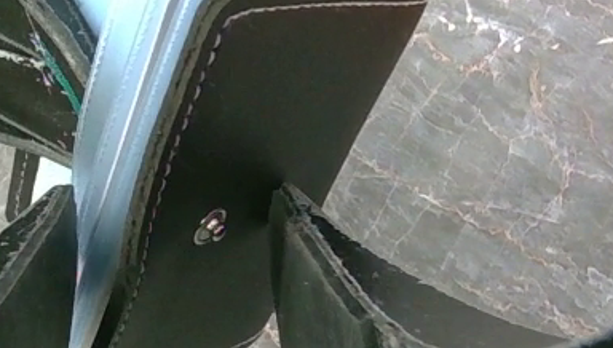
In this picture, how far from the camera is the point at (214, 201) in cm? 12.8
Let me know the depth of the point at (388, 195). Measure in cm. 31.5
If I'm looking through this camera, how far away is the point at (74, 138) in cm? 15.1
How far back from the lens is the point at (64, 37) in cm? 13.6
